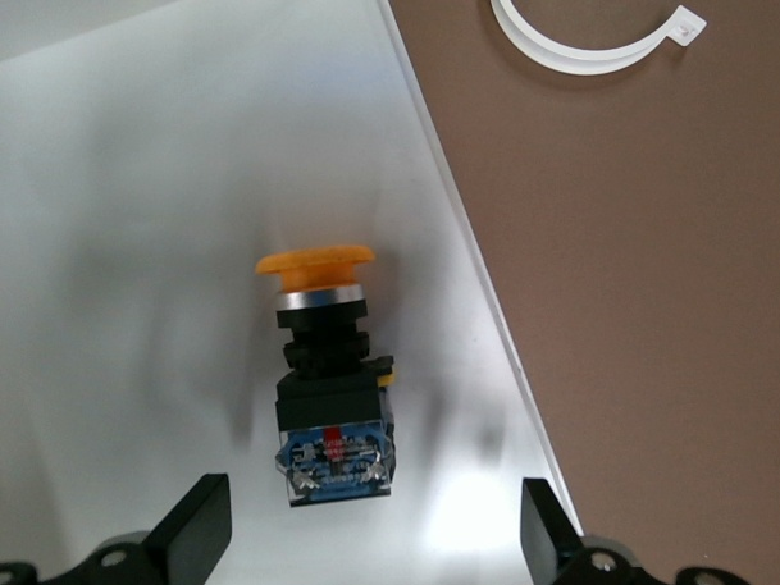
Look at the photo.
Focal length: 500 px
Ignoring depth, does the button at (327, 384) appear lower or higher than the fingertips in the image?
Higher.
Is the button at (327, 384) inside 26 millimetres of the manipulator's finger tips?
No.
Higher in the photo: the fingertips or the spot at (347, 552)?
The fingertips.
